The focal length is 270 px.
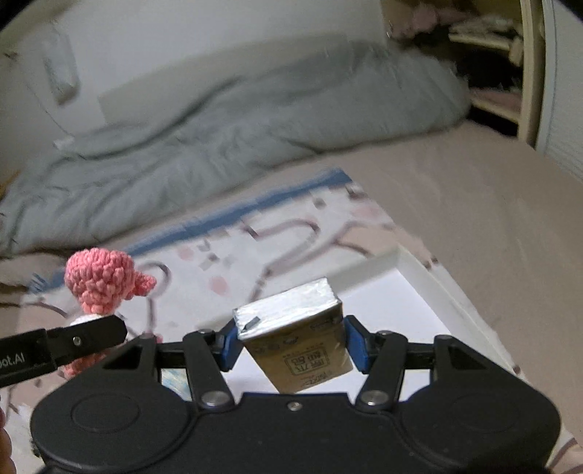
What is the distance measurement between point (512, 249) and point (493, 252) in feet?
0.155

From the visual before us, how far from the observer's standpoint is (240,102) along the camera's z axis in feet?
2.785

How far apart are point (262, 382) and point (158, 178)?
2.037ft

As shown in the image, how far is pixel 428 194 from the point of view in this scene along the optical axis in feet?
1.828

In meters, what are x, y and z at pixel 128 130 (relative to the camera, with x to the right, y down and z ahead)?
(-0.677, -0.490, 0.849)

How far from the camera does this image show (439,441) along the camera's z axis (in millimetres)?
38

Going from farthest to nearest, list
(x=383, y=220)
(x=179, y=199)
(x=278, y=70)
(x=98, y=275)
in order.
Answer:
(x=278, y=70) > (x=179, y=199) > (x=383, y=220) > (x=98, y=275)

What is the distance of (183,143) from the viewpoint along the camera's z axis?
80.7cm

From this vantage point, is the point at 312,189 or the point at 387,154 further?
the point at 387,154

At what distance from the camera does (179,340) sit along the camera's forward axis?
1.253 ft

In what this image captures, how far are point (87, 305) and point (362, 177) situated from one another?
2.056ft

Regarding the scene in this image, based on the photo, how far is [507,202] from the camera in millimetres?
481

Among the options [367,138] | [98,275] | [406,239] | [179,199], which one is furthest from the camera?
[367,138]

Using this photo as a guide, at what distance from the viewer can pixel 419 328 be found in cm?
32.6

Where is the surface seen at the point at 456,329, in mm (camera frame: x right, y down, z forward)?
(203, 97, 295)

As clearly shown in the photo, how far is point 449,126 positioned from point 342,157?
44.8 cm

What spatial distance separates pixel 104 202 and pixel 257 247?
0.516 m

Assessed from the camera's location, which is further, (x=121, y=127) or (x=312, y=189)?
(x=121, y=127)

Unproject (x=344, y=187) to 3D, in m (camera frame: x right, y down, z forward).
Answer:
(0.103, -0.145, 0.578)

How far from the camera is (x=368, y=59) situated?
0.869 m

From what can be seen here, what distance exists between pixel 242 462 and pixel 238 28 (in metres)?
1.296

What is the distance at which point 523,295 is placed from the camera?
0.327 m

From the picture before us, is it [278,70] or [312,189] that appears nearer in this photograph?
[312,189]
